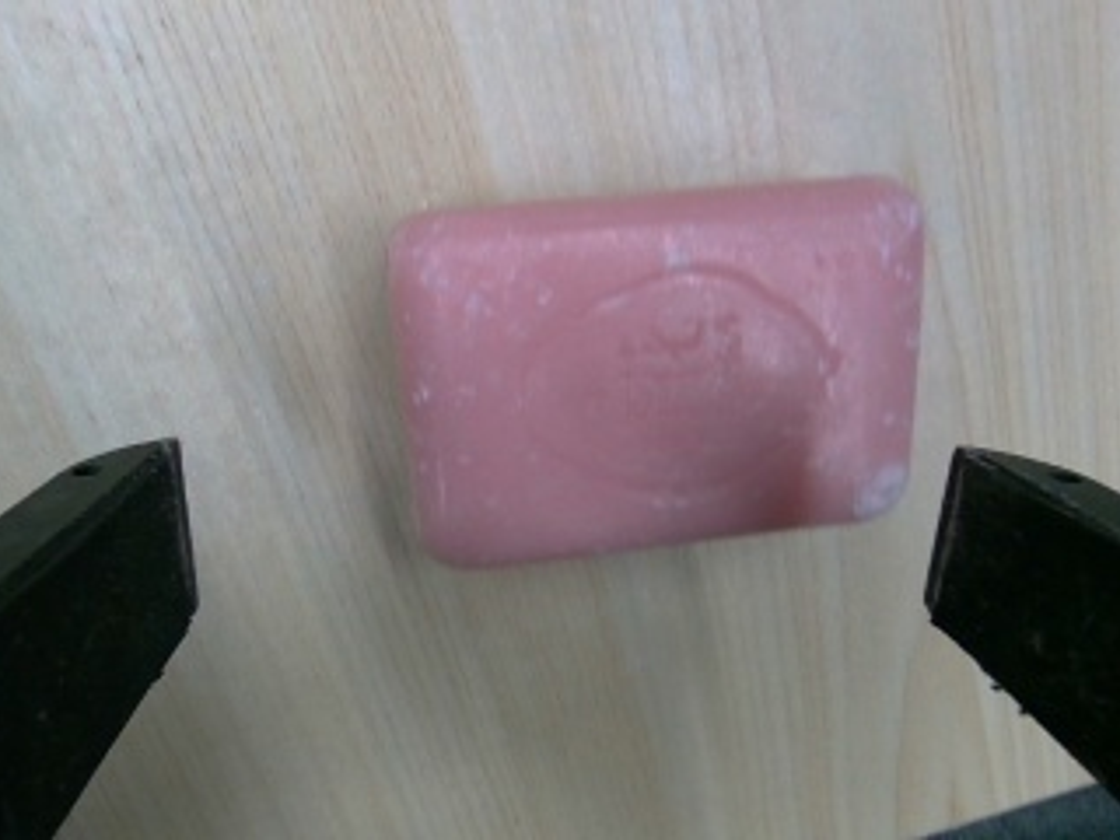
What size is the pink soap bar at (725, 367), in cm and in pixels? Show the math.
Physical span ≈ 7.3 cm
Opposite edges: (403, 393), (916, 352)
Span in the image = √((916 - 403)² + (393 - 352)²) = 515 px
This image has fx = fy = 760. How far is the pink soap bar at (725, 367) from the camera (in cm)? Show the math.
Distance from the camera = focal length · physical span / span in the image = 760 · 7.3 / 515 = 10.8 cm
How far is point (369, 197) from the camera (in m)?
0.123
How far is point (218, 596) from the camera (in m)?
0.139
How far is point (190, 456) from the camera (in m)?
0.132
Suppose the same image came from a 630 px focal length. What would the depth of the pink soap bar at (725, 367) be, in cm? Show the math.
Distance from the camera = focal length · physical span / span in the image = 630 · 7.3 / 515 = 8.9 cm
